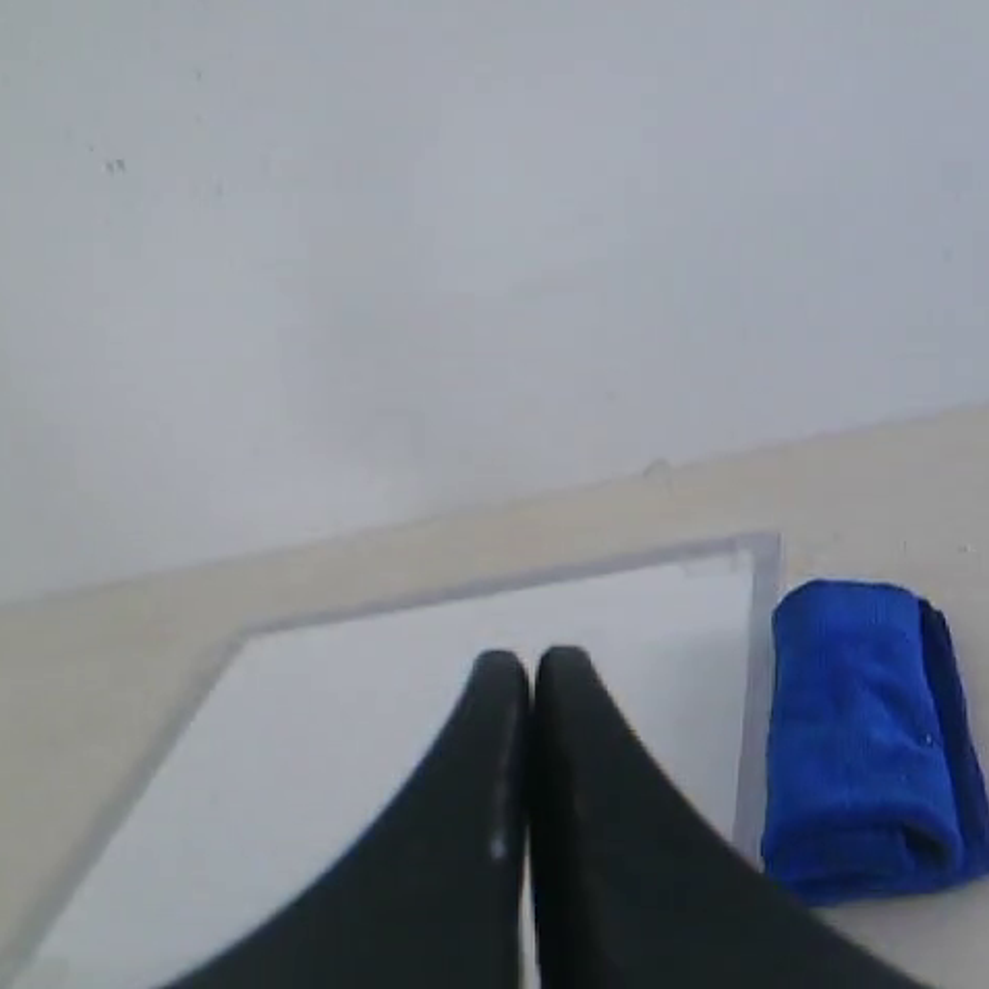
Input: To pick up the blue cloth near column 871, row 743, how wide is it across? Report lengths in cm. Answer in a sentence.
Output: The blue cloth near column 871, row 743 is roughly 8.1 centimetres across.
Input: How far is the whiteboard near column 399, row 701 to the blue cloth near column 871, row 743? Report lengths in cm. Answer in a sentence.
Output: The segment joining the whiteboard near column 399, row 701 and the blue cloth near column 871, row 743 has a length of 29.9 centimetres.
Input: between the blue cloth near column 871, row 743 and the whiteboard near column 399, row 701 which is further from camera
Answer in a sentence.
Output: As for the blue cloth near column 871, row 743 and the whiteboard near column 399, row 701, the farther away is the whiteboard.
